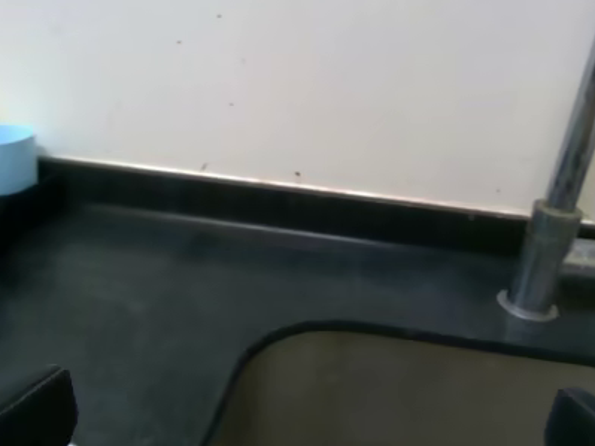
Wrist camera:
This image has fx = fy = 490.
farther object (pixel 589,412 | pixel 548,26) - Pixel 548,26.
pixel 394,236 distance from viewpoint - 50.3 centimeters.
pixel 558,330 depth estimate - 39.2 centimeters.
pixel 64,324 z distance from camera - 37.1 centimeters.
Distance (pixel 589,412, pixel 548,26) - 42.2 centimeters.
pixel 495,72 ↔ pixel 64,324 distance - 41.8 centimeters.
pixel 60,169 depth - 53.7 centimeters.
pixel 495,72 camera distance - 43.6 centimeters.
